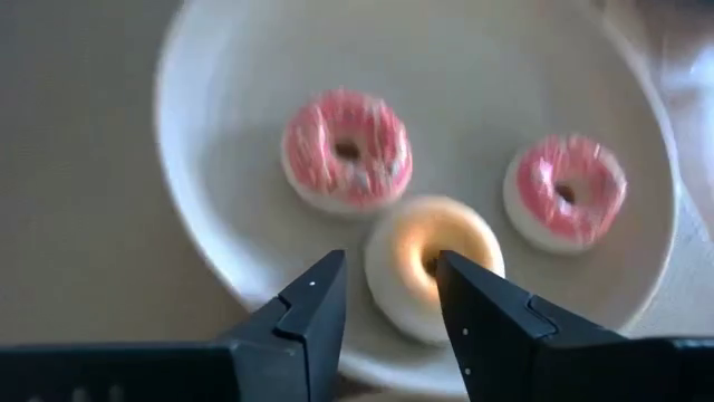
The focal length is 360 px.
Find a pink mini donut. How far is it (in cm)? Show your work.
Position in the image: (346, 141)
Endpoints: (281, 151), (409, 151)
Size in pixels = 409 − 281 = 128 px
Physical size ≈ 4.8 cm
Depth = focal length × physical size ÷ size in pixels = 360 × 4.8 ÷ 128 = 13.5 cm
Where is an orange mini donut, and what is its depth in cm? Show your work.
Position in the image: (432, 227)
Endpoints: (385, 313), (473, 211)
Size in pixels = √((473 − 385)² + (313 − 211)²) = 135 px
Physical size ≈ 4.9 cm
Depth = focal length × physical size ÷ size in pixels = 360 × 4.9 ÷ 135 = 13.1 cm
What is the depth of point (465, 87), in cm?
17.6
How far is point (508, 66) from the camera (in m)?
0.181
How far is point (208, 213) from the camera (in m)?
0.127
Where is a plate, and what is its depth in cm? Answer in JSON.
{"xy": [497, 73], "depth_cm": 18.0}
